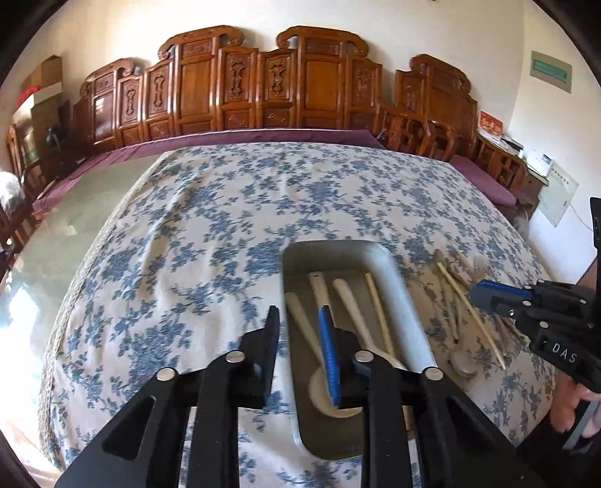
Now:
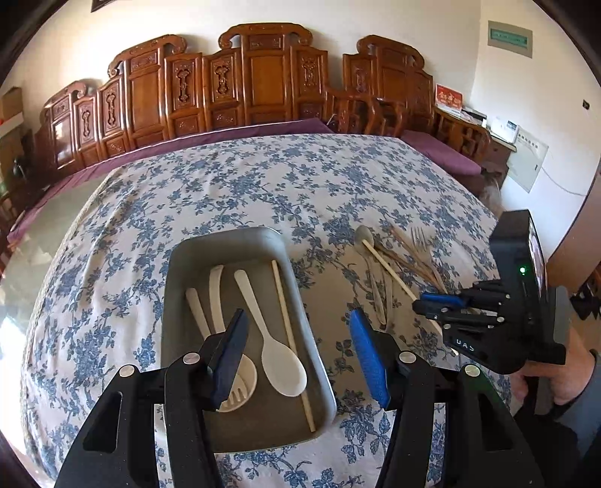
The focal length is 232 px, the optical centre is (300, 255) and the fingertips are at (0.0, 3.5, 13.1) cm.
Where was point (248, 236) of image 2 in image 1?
[348, 247]
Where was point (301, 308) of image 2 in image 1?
[410, 322]
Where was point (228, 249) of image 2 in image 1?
[328, 257]
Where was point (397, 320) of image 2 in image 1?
[465, 336]
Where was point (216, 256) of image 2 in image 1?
[318, 263]
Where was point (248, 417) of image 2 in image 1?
[354, 422]
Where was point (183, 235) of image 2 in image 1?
[267, 234]
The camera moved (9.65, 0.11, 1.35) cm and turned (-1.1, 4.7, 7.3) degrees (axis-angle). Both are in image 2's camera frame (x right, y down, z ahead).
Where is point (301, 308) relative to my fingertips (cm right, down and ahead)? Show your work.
Match in image 1: (410, 322)
Lens distortion: too large to triangulate
Estimated depth ≈ 18.6 cm
Right of the camera ≈ 0.1 cm
Down from the camera ≈ 4.4 cm
From the fingertips = (right, down, depth) − fingertips = (0.1, 4.4, 18.6) − (0.0, 3.5, 13.1) = (0.1, 0.9, 5.5) cm
Between the fingers? no
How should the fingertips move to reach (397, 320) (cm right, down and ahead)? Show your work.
Match in image 1: (465, 336)
Lens distortion: too large to triangulate
Estimated depth ≈ 23.2 cm
Right of the camera ≈ 10.7 cm
Down from the camera ≈ 7.2 cm
From the fingertips = (right, down, depth) − fingertips = (10.7, 7.2, 23.2) − (0.0, 3.5, 13.1) = (10.7, 3.7, 10.1) cm
Between the fingers? no
